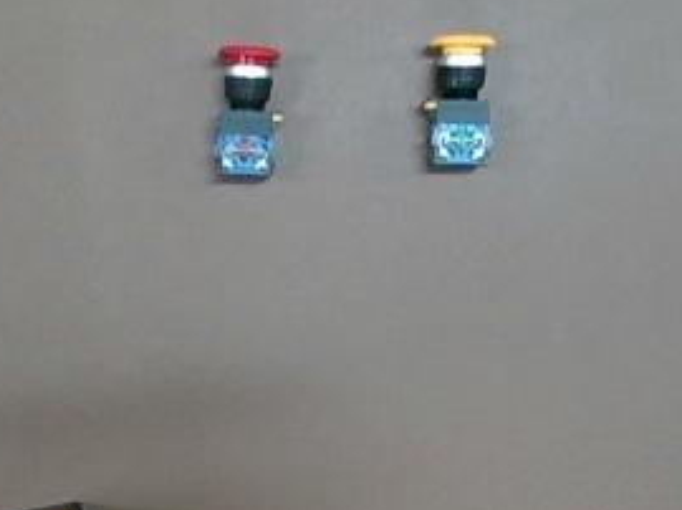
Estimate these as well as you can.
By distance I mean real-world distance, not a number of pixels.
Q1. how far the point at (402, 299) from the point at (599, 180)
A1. My estimate is 145 mm.

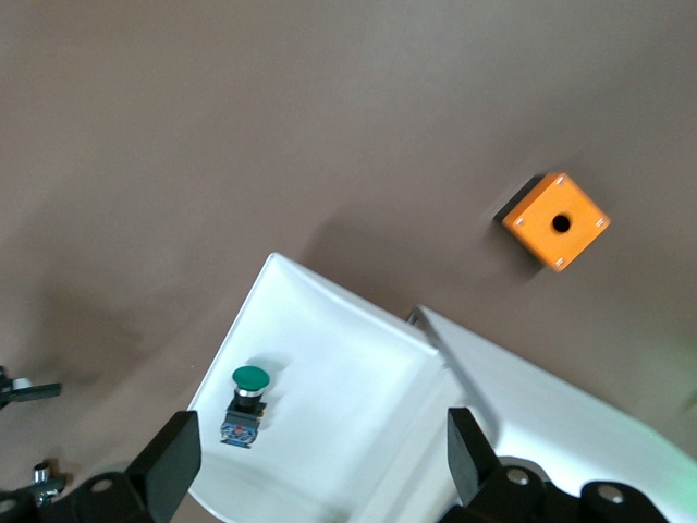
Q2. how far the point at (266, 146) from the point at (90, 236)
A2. My estimate is 240 mm.

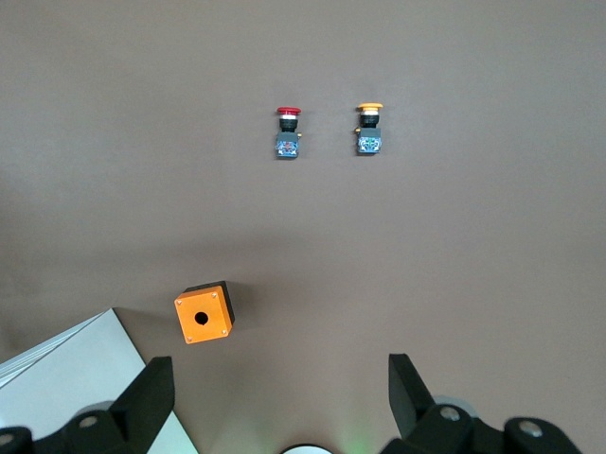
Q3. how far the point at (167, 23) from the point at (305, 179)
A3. My estimate is 329 mm.

